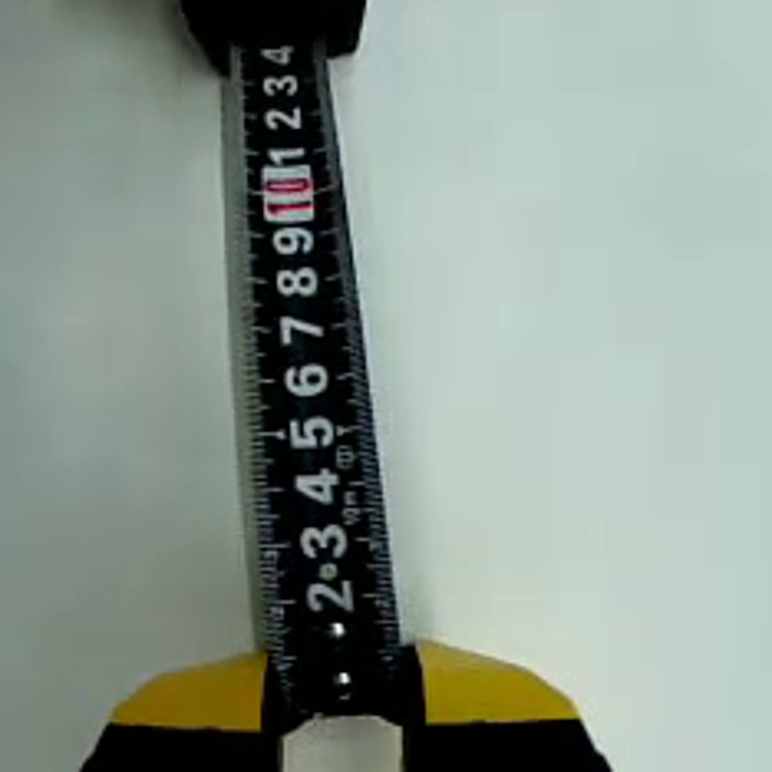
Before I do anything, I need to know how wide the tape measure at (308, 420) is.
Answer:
about 2.4cm
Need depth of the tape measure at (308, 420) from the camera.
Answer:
about 12.8cm
